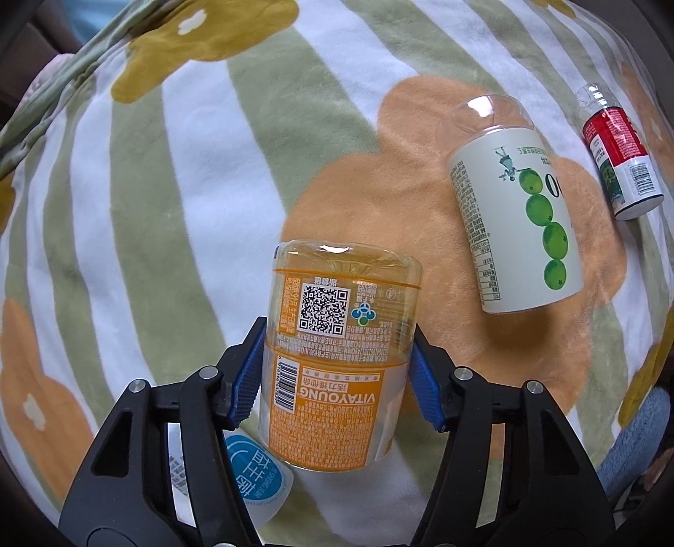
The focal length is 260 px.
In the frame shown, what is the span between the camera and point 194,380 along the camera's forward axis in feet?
0.221

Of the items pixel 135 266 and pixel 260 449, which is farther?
pixel 135 266

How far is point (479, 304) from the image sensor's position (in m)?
0.137

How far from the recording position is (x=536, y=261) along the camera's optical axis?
8.6cm

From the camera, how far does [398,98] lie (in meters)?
0.160

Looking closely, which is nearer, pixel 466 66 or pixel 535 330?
pixel 535 330

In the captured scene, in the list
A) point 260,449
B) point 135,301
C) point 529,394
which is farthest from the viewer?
point 135,301

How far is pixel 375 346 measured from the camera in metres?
0.075

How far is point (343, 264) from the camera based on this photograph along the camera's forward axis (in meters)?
0.077

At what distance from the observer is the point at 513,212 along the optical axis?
0.303 feet

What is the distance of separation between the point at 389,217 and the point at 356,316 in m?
0.087

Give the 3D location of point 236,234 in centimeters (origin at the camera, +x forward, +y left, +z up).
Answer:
(15.1, 6.1, 1.5)

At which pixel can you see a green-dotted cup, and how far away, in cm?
[518, 223], 9.1 cm

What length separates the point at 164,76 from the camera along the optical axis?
169 millimetres

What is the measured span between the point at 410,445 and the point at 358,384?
0.099 metres

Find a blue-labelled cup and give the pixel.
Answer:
[257,476]

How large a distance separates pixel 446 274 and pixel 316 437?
111 millimetres

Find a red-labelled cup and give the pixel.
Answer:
(619, 155)

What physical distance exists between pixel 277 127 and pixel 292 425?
17.1 cm

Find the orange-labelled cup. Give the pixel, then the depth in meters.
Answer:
(337, 358), 0.072 meters

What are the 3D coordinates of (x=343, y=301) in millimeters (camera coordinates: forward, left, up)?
(75, -2, -12)
